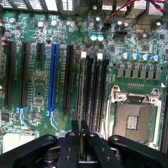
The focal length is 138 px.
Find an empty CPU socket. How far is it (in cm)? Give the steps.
Pixel: (133, 120)
Endpoints: (115, 119), (148, 123)
Span in the image = sqrt((148 - 115)**2 + (123 - 119)**2) = 33 px
Real span ~ 4.7 cm
Distance = focal length * real span / span in the image = 138 * 4.7 / 33 = 19.7 cm
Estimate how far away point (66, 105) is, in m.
0.191
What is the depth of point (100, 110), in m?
0.193
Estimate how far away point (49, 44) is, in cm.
19.3
